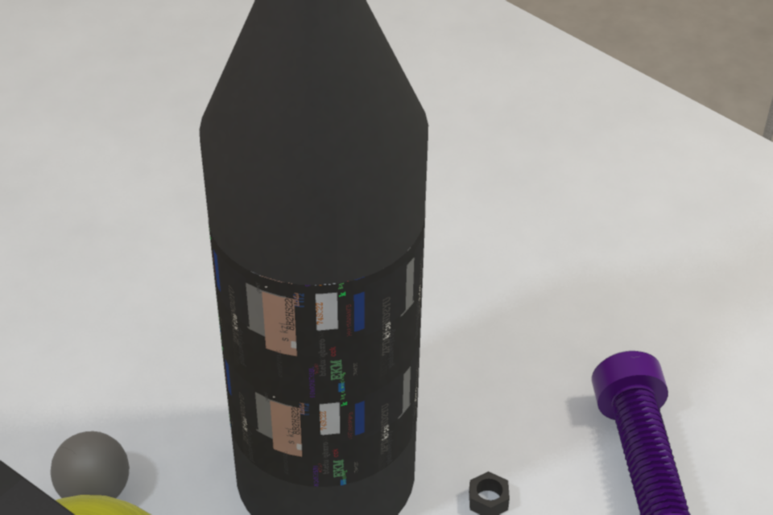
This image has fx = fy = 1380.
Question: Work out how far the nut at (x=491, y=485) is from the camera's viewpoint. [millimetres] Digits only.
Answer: 575

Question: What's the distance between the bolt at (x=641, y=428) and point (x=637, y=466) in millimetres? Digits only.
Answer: 17

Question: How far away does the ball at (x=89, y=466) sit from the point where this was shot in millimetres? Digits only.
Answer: 549

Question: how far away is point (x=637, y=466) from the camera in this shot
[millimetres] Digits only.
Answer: 564

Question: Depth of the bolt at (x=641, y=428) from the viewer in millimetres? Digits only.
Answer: 572

